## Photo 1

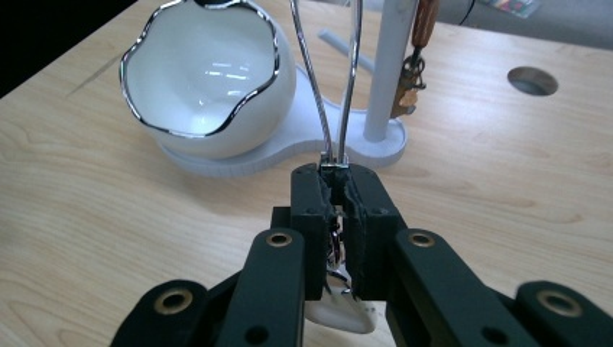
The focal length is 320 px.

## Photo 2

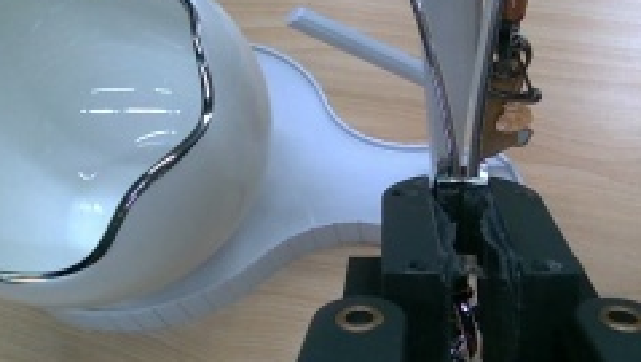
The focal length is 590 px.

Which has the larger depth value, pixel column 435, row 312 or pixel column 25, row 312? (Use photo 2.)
The more distant is pixel column 25, row 312.
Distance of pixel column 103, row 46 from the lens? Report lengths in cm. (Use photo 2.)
About 25.5 centimeters.
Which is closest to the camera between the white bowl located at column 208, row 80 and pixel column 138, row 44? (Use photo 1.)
Pixel column 138, row 44 is nearer the lens.
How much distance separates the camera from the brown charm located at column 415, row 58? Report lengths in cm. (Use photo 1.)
Looks like 22.2 centimeters.
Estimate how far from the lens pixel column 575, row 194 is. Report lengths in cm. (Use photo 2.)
Its depth is about 24.9 centimeters.
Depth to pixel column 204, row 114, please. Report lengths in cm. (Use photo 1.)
It's about 29.9 centimeters away.
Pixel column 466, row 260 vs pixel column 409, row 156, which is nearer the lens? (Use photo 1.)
The closer one is pixel column 466, row 260.
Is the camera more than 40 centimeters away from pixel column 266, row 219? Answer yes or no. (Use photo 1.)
No.
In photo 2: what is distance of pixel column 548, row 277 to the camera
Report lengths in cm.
The camera is 7.3 centimeters from pixel column 548, row 277.
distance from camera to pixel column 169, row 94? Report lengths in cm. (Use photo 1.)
Roughly 28.3 centimeters from the viewpoint.
